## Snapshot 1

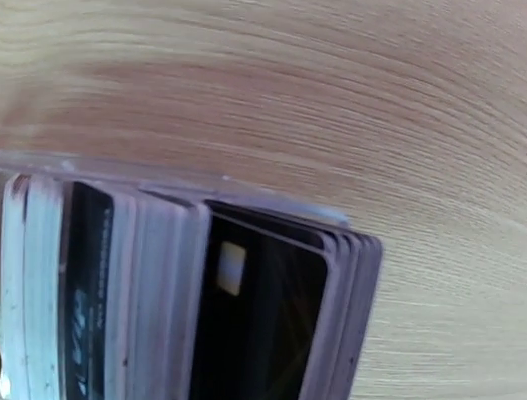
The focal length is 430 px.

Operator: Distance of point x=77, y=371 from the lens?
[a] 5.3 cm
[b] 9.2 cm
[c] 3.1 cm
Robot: b
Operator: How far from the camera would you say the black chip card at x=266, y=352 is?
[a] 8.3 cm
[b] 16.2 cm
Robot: a
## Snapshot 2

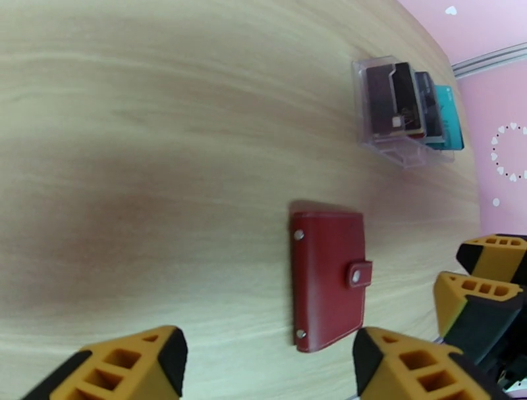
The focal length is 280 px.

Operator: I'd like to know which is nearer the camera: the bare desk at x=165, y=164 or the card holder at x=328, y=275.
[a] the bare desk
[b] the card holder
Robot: a
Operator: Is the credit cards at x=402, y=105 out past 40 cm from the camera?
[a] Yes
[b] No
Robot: b
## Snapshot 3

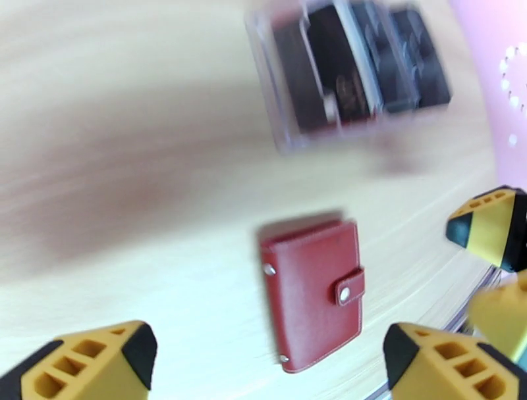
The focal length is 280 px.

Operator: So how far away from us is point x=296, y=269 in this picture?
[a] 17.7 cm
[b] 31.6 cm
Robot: a
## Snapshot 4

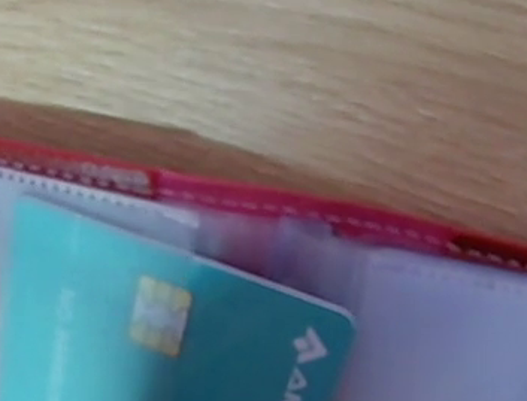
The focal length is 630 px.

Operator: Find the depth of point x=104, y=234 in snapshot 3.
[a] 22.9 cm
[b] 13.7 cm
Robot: b
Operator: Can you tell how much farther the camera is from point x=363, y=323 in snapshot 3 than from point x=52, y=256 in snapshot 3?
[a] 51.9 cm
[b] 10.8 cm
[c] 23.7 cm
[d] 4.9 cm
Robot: b
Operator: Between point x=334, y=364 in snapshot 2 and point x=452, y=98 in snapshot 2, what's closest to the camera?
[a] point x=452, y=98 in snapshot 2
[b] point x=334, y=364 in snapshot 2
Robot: b
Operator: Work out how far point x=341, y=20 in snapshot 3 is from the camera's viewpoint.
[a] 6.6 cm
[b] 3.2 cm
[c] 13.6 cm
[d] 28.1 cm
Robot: c
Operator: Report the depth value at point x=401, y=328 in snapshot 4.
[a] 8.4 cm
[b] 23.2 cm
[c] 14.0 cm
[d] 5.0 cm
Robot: a
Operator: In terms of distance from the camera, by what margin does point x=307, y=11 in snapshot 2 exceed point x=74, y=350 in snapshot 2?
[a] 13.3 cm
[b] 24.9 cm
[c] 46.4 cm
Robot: a
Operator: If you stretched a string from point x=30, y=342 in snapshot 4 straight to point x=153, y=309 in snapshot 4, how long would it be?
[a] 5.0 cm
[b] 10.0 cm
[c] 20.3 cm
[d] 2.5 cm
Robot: d
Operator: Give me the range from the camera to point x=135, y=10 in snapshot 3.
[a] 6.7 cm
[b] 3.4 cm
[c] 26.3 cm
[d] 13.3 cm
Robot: d
